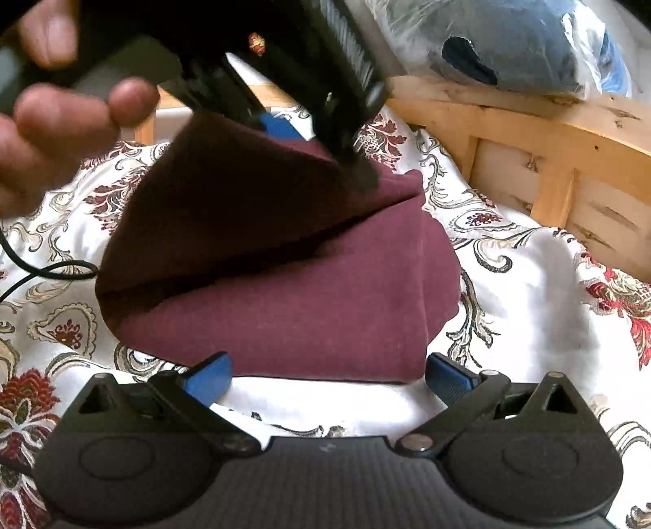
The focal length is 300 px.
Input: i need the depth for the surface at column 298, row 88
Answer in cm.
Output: 9.1 cm
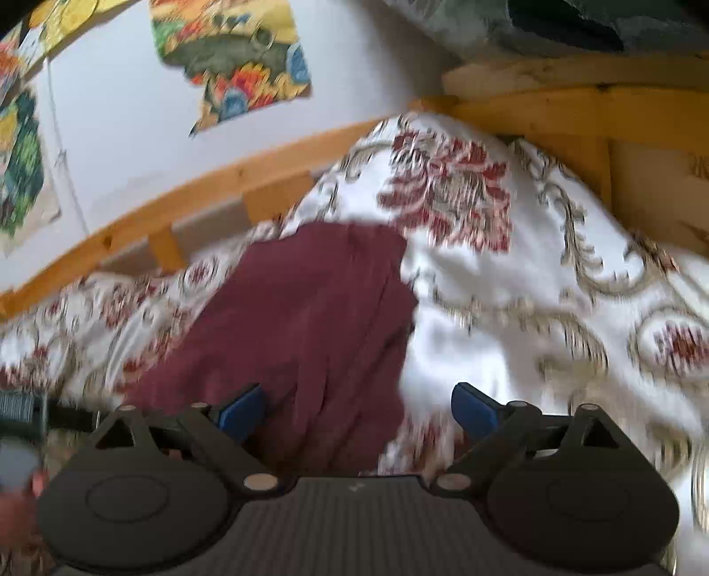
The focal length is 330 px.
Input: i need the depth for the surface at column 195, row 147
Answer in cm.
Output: 49.3 cm
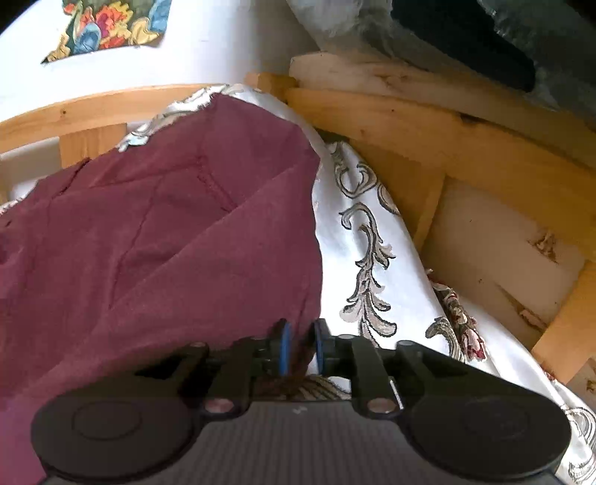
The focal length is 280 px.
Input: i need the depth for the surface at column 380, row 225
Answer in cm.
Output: 22.1 cm
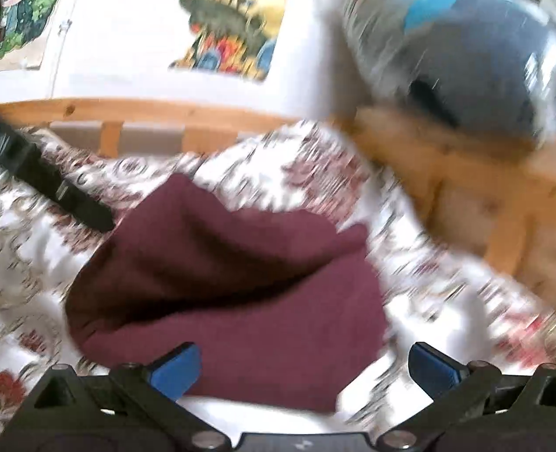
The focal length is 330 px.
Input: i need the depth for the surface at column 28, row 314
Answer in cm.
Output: 22.1 cm
